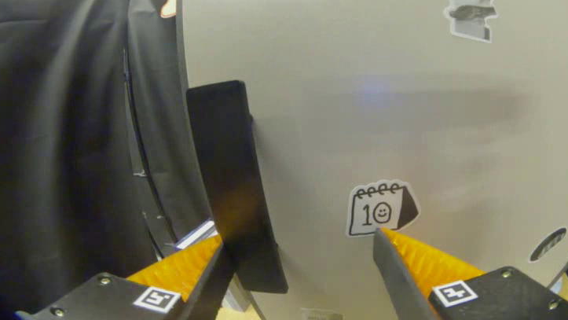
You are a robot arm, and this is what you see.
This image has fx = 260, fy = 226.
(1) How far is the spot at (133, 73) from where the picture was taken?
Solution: 25.8 inches or so.
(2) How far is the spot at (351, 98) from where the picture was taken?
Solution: 5.6 inches or so.
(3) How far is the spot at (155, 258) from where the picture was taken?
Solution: 30.8 inches or so.
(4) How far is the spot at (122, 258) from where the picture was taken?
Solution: 26.9 inches or so.
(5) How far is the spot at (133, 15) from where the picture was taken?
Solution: 23.7 inches or so.
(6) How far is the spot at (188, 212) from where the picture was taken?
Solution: 29.8 inches or so.
